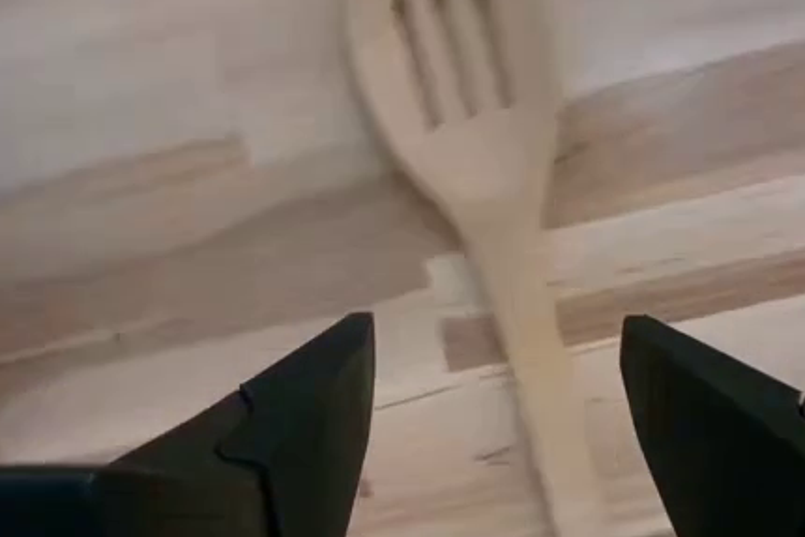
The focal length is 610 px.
The fingertips would come level with the wooden utensil at (448, 36) after a forward move of 11.0 centimeters.
Lining my fingers up with the wooden utensil at (448, 36) takes a sideways move of 0.7 centimeters to the left.
Per the wrist feed, pointing the jaws at the wooden utensil at (448, 36) needs a move up.
